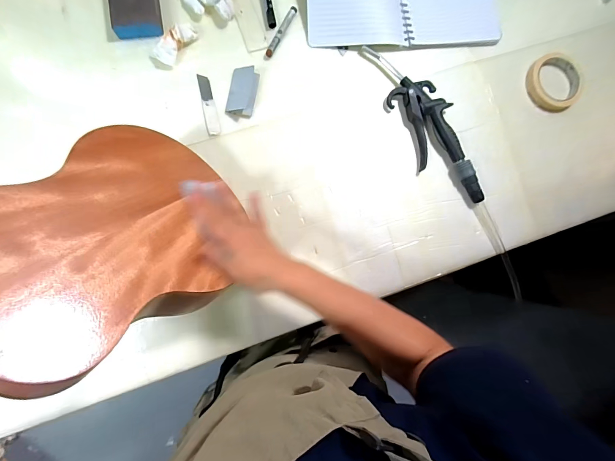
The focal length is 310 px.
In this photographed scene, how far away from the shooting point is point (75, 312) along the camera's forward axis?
25.8 centimetres

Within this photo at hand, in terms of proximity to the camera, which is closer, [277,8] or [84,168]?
[84,168]

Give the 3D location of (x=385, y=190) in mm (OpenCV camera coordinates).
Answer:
(129, -67, 525)

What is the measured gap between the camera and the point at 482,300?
1082 mm

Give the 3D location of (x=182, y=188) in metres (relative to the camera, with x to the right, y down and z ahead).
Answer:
(-0.151, -0.051, 0.379)

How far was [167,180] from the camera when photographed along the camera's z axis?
37.1 centimetres

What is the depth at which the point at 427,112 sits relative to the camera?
51.6 centimetres

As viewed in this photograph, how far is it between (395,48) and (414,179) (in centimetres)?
23.2

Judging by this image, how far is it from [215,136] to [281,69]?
15.9 centimetres

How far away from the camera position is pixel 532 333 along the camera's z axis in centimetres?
99.6

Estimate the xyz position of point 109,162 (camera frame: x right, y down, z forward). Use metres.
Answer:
(-0.212, -0.073, 0.337)

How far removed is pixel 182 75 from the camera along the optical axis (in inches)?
19.69

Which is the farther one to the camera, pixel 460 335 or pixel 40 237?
pixel 460 335

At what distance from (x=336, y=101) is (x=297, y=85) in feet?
0.228

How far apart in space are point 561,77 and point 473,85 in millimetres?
189

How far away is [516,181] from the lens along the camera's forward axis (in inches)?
21.11

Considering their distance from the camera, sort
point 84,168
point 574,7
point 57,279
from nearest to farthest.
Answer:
point 57,279
point 84,168
point 574,7

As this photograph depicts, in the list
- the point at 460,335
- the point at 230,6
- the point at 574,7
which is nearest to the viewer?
the point at 230,6

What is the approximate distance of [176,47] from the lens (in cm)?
49.0

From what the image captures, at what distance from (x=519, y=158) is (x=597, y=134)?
0.173m

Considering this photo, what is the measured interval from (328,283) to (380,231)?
0.616ft

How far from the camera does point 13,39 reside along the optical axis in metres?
0.479

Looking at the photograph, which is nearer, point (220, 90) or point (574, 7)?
point (220, 90)
